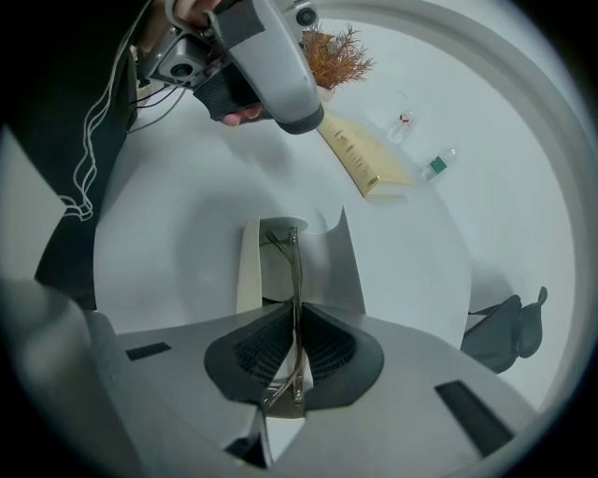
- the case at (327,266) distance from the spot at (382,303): 0.096 m
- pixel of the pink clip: Pink clip not visible
